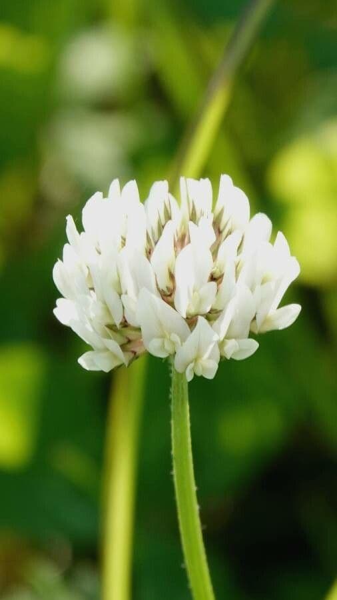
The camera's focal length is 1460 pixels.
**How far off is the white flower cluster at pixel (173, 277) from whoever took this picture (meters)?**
I'd estimate 0.128 meters.

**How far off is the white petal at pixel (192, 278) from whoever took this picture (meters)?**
I'd estimate 0.123 meters.

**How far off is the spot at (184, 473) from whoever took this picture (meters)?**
I'd estimate 0.125 meters.

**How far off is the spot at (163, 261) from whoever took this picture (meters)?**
I'd estimate 0.126 meters.

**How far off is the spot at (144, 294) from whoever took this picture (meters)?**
I'd estimate 0.123 meters.

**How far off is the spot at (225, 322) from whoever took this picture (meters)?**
I'd estimate 0.125 meters.

